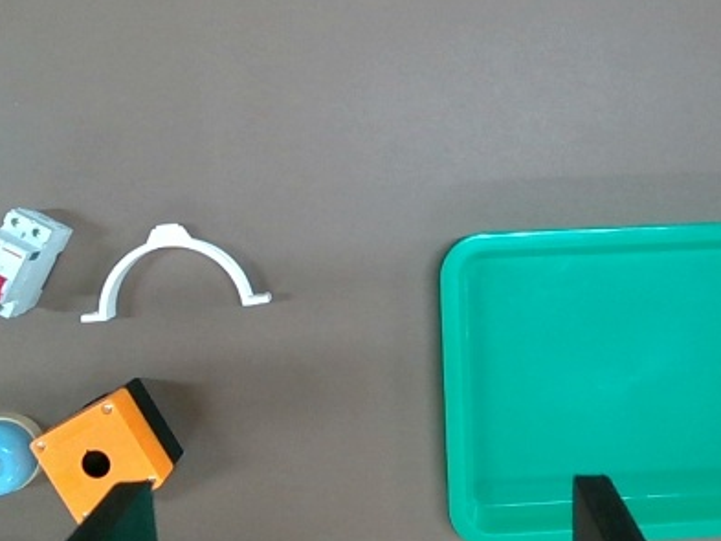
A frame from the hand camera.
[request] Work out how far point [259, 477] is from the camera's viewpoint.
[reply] 62.0 centimeters.
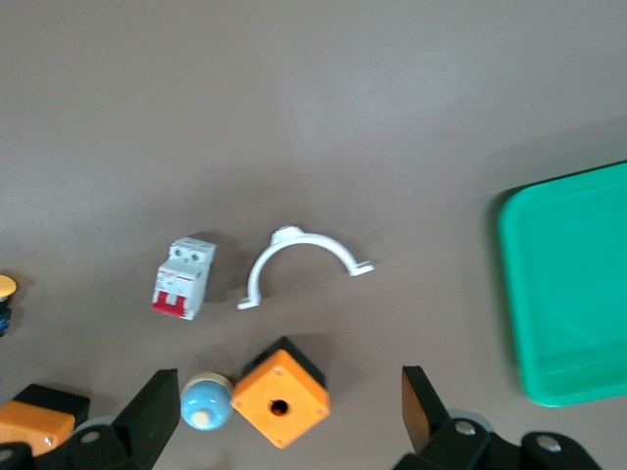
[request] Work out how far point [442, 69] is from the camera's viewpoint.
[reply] 37.6 centimeters.
